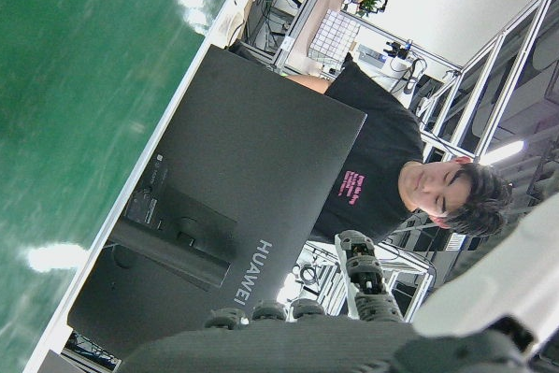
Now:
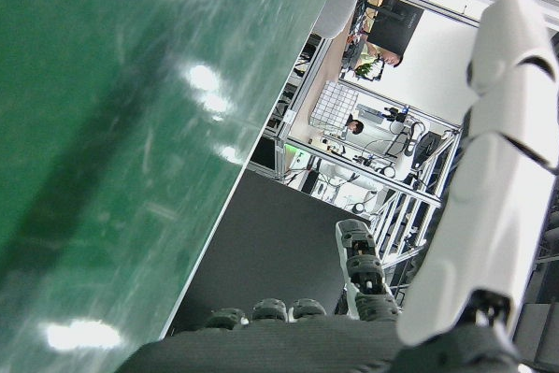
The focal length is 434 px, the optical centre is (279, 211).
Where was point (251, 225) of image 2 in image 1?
[243, 114]
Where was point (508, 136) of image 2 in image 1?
out of view
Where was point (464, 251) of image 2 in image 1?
moved
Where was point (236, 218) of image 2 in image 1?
[227, 106]
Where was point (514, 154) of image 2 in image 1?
out of view
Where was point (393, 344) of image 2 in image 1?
on the gripper
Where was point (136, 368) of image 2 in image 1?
on the gripper
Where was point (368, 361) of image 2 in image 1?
on the gripper
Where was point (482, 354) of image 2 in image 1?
on the gripper
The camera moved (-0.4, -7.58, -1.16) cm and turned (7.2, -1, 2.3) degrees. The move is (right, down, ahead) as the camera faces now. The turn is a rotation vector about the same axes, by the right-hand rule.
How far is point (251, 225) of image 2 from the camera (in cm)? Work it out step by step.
Match in image 1: (243, 114)
Lens distortion: small
With the camera's turn undone = (243, 114) rotated by (-7.2, 1, -2.3) degrees = (249, 171)
Shift in y = 171 - 225 = -54 px
Pixels from centre = 171 - 211 = -40 px
Depth = (focal length · move down - pixels from centre · move ahead) / shift = (434 · (-7.58) - (-40) · (-1.16)) / (-54) = (-3289.72 - 46.4) / (-54) = -3336.12 / (-54) = 61.8 cm
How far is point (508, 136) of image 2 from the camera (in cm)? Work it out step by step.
Match in image 1: out of view, so can't triangulate
Estimated depth ≈ 7.5 cm
